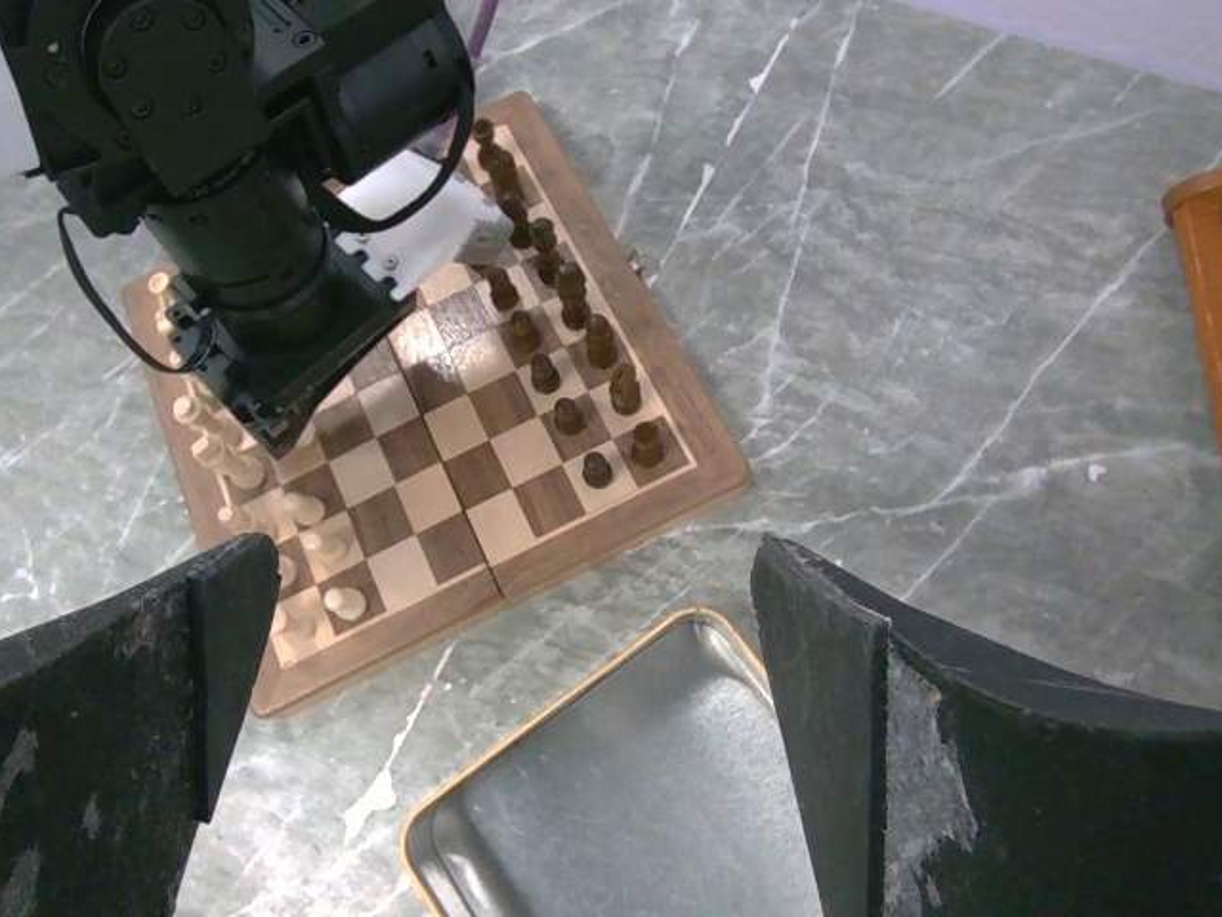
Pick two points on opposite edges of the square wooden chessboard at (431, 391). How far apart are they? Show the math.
Actual span: about 28.6 cm
Endpoints: (192, 514), (642, 283)
Span in pixels = sqrt((642 - 192)^2 + (514 - 283)^2) = 506 px
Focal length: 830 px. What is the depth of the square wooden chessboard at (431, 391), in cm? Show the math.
Depth = focal length * actual span / span in pixels = 830 * 28.6 / 506 = 46.9 cm
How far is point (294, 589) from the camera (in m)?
0.444
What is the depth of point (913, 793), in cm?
8.5
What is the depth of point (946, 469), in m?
0.440
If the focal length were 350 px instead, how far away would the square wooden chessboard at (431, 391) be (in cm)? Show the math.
Depth = focal length * actual span / span in pixels = 350 * 28.6 / 506 = 19.8 cm
